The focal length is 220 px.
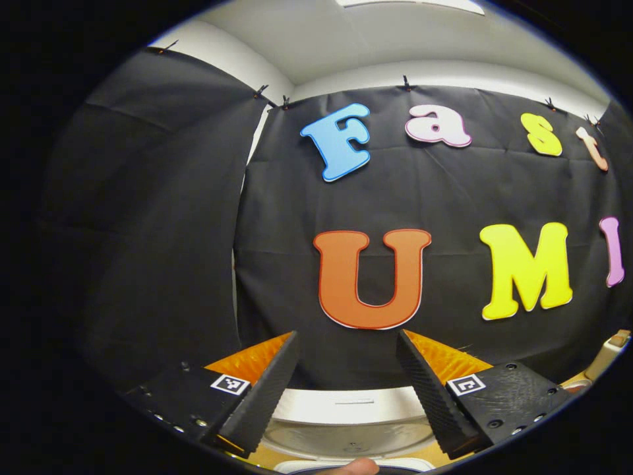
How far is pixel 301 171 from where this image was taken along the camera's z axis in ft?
2.182

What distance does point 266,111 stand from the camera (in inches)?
30.45

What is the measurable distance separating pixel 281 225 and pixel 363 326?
38.7 centimetres

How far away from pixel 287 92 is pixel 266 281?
98.6cm

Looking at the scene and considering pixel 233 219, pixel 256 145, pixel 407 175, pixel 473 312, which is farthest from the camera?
pixel 256 145

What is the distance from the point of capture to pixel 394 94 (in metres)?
0.604

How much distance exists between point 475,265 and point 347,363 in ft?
1.416

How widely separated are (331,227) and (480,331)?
1.674ft

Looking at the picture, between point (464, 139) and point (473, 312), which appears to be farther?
point (464, 139)

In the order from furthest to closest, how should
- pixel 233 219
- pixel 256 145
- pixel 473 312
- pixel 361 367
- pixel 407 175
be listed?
1. pixel 256 145
2. pixel 233 219
3. pixel 407 175
4. pixel 361 367
5. pixel 473 312

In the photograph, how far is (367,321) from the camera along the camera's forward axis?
461mm

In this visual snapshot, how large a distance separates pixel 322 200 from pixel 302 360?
520mm

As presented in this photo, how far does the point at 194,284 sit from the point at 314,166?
0.544 m

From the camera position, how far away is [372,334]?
17.61 inches

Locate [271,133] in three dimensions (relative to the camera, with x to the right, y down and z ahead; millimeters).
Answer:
(-199, -469, 744)

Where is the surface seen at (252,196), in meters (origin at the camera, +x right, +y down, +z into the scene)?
(-0.212, -0.148, 0.657)

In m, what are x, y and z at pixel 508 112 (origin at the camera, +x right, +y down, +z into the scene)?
(0.701, -0.579, 0.403)

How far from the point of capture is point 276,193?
0.651 meters

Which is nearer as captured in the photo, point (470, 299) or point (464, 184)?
point (470, 299)

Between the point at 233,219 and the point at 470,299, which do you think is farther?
the point at 233,219

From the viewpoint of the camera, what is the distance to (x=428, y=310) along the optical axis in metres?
0.420

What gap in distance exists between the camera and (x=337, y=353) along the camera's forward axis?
0.460m

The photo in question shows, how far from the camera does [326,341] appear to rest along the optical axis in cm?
48.0
